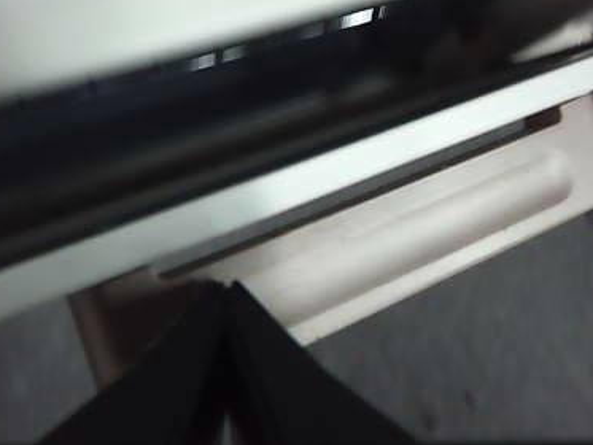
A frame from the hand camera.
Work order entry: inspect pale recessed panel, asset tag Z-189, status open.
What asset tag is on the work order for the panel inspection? The asset tag on the work order is Z-189.
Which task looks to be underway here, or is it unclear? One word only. Unclear
Checking: how far is the point at x=239, y=315 from my camera right now (cm)? A rough figure will do. Don't use digits. twelve centimetres
At what distance from the camera does the point at x=541, y=97 appear (cm)? A rough figure will do. Don't use digits. fifteen centimetres
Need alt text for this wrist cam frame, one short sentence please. A dark gripper reaches toward a pale panel with a long rounded groove beneath a shiny metallic strip.
Which one's further back, the point at x=418, y=240 or the point at x=108, y=248? the point at x=418, y=240
How far do you reckon the point at x=541, y=97 is from the point at x=418, y=240 (cm)? A rough figure will do. Don't use digits. four centimetres
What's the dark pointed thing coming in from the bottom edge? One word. Gripper
